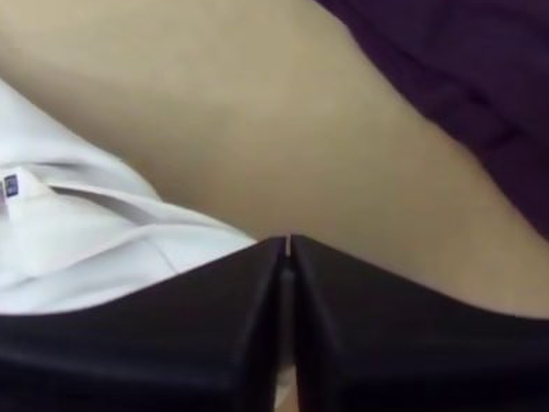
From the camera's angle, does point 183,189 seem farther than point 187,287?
Yes

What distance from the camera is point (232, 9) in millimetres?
261

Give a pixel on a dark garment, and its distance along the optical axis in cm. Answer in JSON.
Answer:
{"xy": [530, 68], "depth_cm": 20.2}

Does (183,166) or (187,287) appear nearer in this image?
(187,287)

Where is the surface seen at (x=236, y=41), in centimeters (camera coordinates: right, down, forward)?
(-2.2, -9.1, 25.7)

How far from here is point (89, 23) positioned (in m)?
0.262

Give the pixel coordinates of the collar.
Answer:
(25, 224)

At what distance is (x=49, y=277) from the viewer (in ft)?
0.560

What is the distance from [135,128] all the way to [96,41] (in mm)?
64

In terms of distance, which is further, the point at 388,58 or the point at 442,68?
the point at 388,58

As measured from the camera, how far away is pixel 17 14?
0.868ft

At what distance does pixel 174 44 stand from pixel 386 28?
0.118m

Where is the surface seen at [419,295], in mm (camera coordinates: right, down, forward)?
(20, 13, 64)

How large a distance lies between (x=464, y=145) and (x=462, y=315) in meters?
0.209

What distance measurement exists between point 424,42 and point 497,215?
0.098 meters

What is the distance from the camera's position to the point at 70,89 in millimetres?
253

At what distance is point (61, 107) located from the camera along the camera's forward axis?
0.251 meters

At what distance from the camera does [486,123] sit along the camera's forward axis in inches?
8.52

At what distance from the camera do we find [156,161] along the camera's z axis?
0.244 metres
